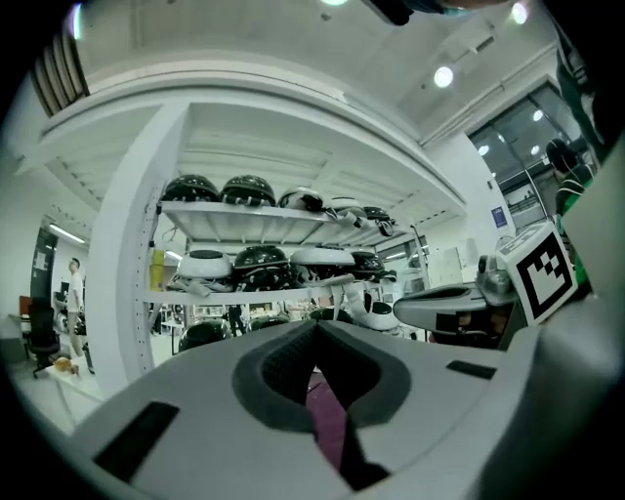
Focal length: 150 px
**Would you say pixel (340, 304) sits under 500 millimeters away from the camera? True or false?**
False

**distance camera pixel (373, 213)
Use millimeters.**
1155 millimeters

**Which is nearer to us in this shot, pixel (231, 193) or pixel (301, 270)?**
Pixel (231, 193)

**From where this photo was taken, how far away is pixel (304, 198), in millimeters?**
789 millimeters

